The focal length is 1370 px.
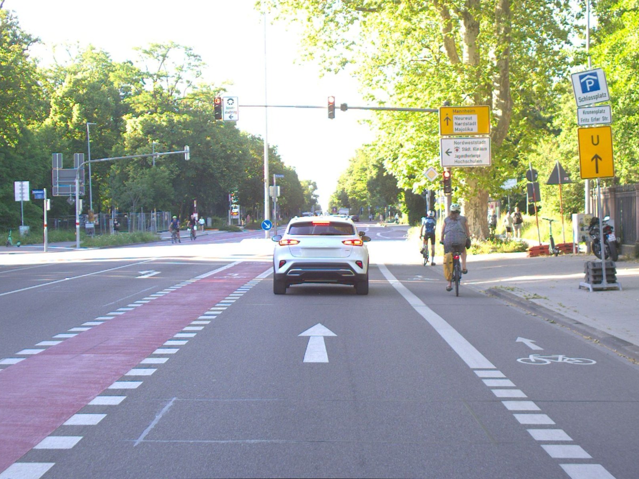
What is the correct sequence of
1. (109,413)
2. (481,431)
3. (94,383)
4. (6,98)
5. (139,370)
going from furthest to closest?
(6,98) → (139,370) → (94,383) → (109,413) → (481,431)

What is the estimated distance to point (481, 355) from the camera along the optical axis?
568 inches

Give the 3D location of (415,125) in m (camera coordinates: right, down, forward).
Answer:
(3.64, -4.27, 51.85)

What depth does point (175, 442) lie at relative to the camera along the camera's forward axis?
8.95m

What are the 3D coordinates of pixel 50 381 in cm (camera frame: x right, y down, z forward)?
(-240, 126, 1221)

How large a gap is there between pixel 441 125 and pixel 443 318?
108 ft

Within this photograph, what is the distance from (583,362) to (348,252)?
11.5m

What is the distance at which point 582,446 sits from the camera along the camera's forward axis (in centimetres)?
893

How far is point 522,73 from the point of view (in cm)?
5173

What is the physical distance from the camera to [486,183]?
5275 cm

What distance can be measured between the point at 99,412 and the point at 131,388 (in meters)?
1.33

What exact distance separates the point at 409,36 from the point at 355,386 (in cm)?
4413

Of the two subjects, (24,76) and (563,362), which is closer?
(563,362)

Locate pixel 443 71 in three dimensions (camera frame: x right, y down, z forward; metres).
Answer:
(5.44, -7.36, 60.34)

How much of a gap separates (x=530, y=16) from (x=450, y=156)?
20.1 feet

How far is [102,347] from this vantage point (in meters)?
15.4

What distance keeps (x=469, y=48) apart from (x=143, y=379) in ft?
142

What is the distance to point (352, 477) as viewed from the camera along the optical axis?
309 inches

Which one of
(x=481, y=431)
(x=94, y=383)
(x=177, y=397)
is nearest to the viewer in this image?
(x=481, y=431)

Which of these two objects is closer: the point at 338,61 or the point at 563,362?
the point at 563,362

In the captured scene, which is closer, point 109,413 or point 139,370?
point 109,413

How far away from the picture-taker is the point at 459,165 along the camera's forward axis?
49297mm

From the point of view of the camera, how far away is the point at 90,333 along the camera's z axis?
56.0 ft
